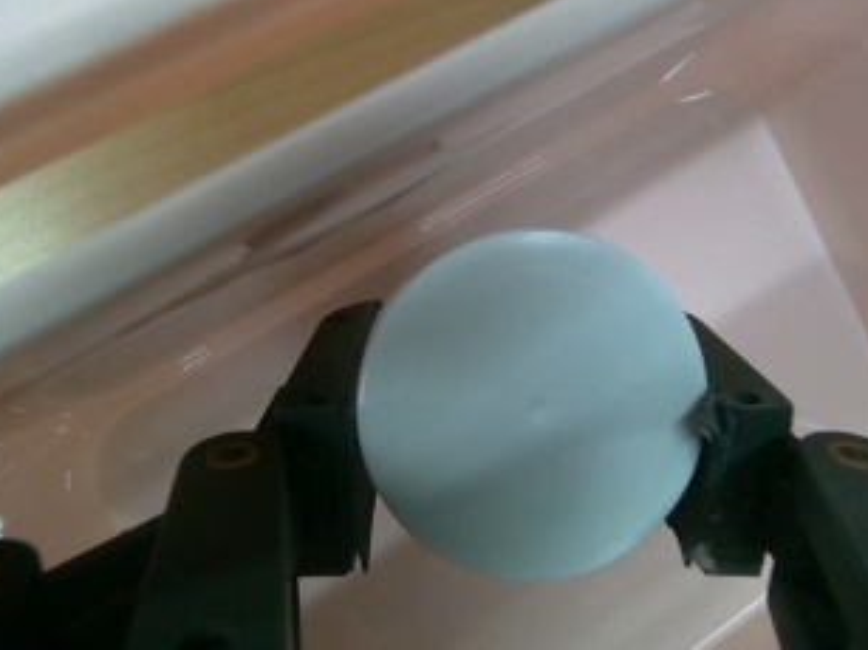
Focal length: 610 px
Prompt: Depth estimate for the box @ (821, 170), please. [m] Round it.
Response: 0.17 m

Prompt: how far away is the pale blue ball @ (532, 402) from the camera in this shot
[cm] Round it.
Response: 8 cm

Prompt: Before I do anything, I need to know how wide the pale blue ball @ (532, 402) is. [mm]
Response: 43 mm

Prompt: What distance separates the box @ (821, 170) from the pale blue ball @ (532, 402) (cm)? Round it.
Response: 14 cm

